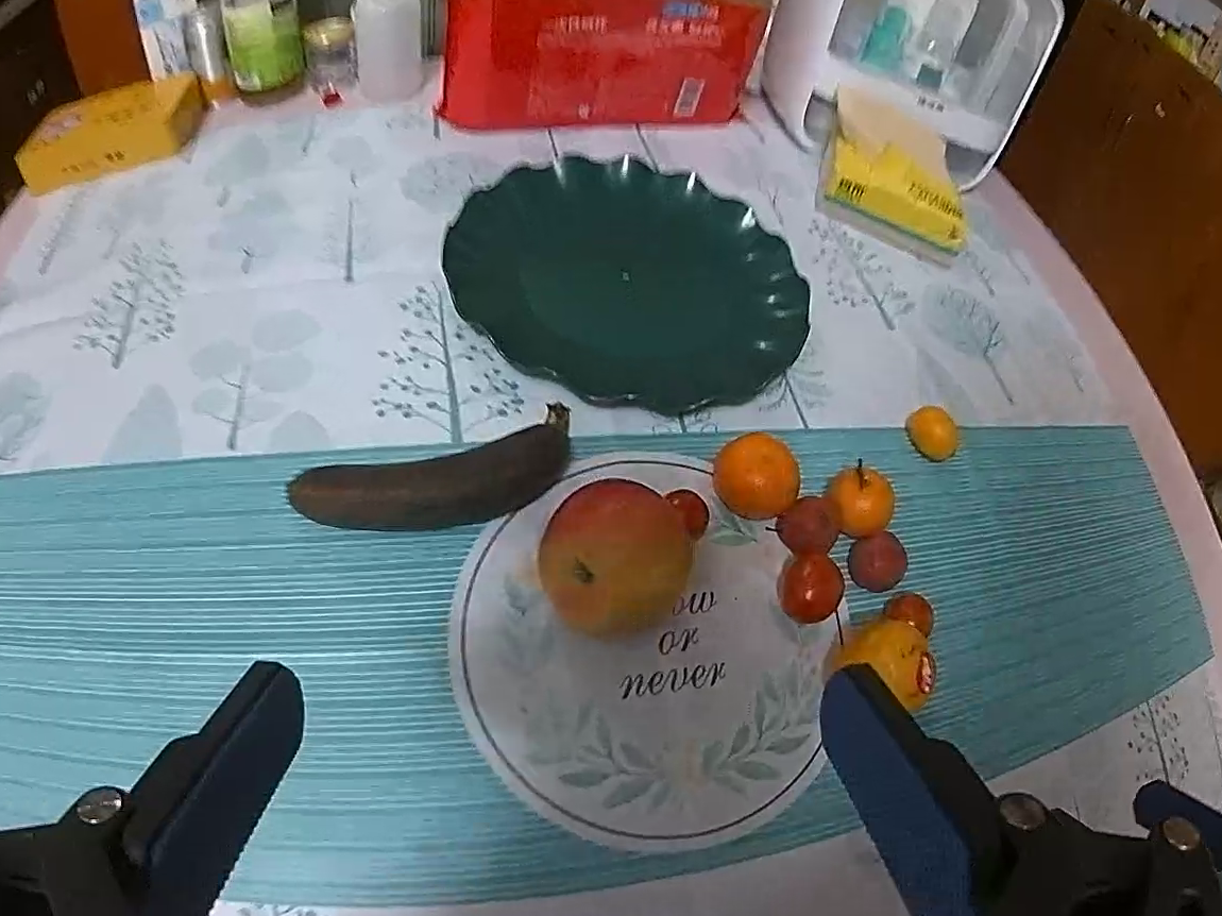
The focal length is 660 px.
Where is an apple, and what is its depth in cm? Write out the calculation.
Position in the image: (613, 557)
Opposite edges: (545, 591), (684, 522)
Span in pixels = √((684 − 545)² + (591 − 522)²) = 155 px
Real span ≈ 6.6 cm
Depth = focal length × real span ÷ span in pixels = 660 × 6.6 ÷ 155 = 28.1 cm
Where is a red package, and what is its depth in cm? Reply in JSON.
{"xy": [531, 58], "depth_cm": 43.5}
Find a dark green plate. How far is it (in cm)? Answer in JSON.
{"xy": [625, 284], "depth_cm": 41.2}
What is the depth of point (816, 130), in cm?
53.0
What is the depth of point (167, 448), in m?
0.325
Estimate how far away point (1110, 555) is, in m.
0.356
